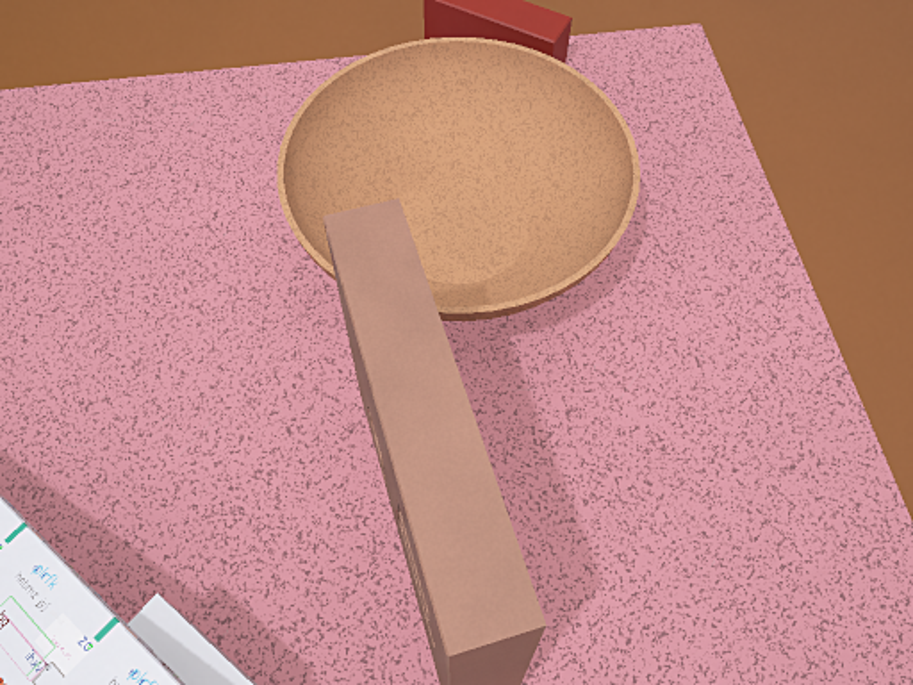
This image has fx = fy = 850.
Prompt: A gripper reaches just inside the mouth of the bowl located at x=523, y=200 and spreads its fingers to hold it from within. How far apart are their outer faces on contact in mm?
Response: 133 mm

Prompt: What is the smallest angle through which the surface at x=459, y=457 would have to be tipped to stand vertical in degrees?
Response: 90°

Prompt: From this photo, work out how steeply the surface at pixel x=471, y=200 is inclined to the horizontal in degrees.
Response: 0°

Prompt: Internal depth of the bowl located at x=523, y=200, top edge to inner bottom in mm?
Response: 40 mm

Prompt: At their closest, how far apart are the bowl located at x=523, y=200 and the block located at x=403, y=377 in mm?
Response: 5 mm

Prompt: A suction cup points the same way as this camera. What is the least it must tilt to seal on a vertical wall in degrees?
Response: 60°

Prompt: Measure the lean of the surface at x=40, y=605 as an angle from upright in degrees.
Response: 76°

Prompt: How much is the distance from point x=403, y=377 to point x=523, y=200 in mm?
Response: 179 mm

